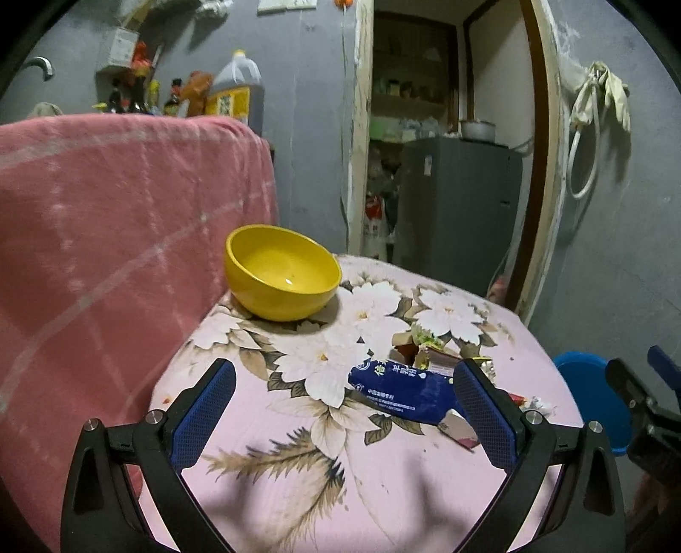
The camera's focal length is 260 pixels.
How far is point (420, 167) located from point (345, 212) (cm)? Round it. Roughly 67cm.
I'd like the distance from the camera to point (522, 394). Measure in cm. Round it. Point (522, 394) sits about 22cm away.
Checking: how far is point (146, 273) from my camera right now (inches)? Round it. I'd say 7in.
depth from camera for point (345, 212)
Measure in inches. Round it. The camera is 28in from point (345, 212).
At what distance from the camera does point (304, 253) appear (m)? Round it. Its depth is about 0.35m.
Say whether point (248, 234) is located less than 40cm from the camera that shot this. Yes.
